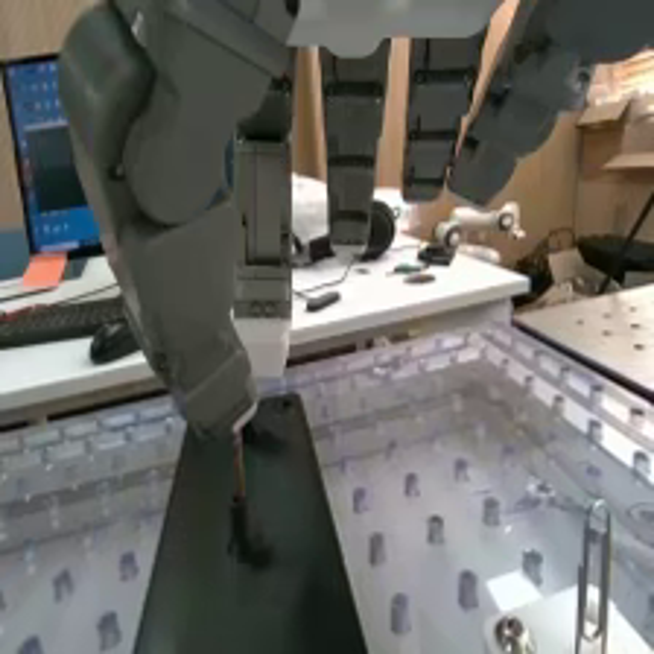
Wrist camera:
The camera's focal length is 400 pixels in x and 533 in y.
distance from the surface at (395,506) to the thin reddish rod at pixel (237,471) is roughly 2.7 inches
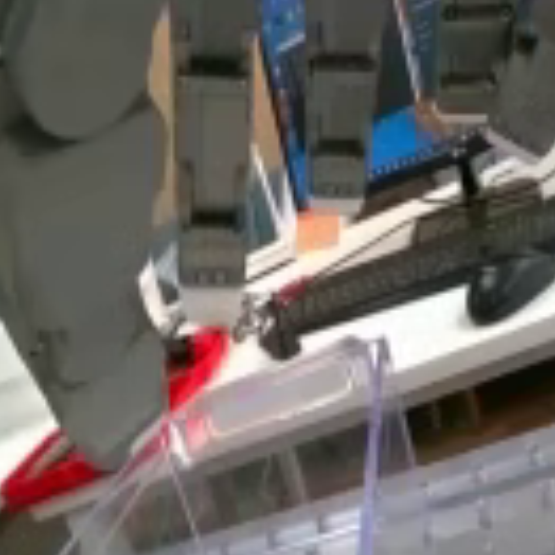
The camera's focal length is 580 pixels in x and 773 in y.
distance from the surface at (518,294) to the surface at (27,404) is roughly 30.3 inches
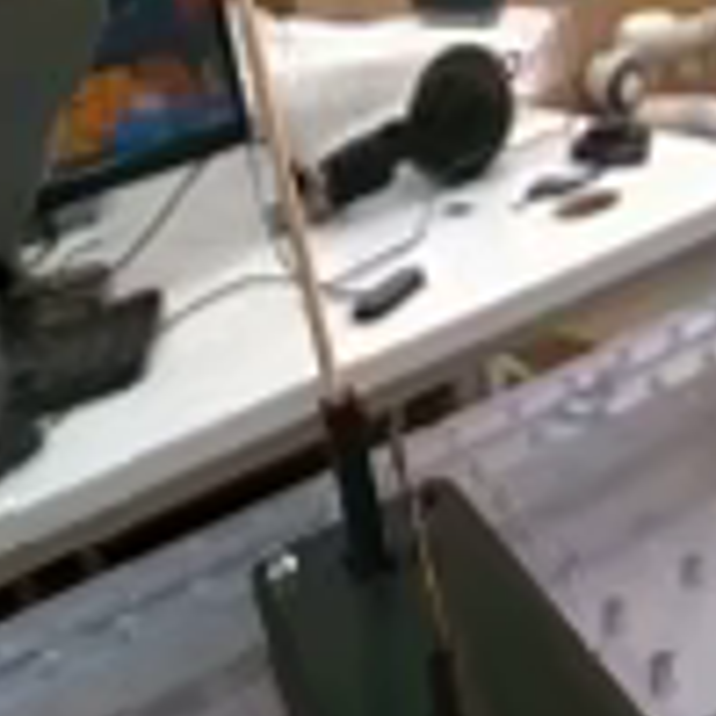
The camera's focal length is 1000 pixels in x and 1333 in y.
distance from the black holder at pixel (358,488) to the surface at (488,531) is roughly 1.5 inches
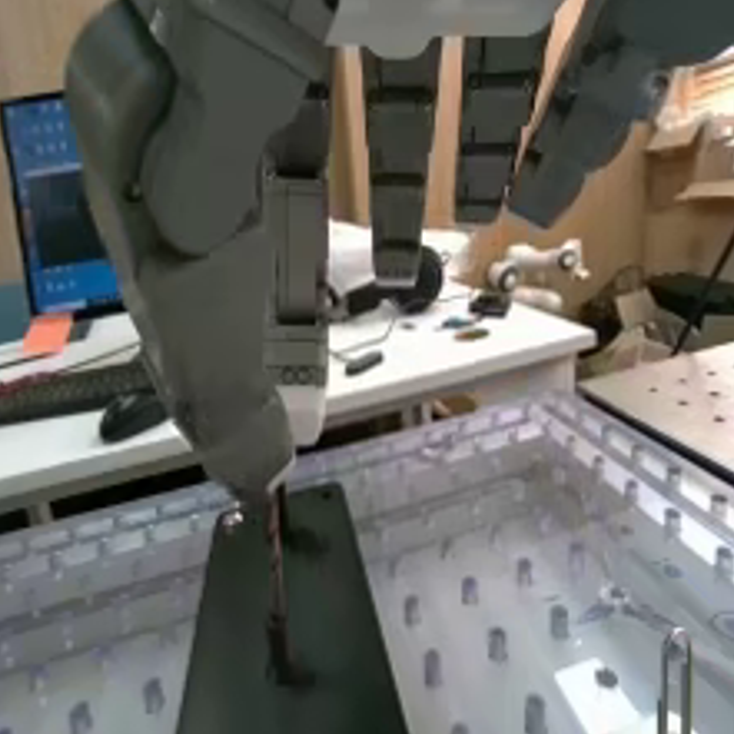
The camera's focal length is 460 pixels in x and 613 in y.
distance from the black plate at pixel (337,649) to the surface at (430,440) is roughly 6.2 inches
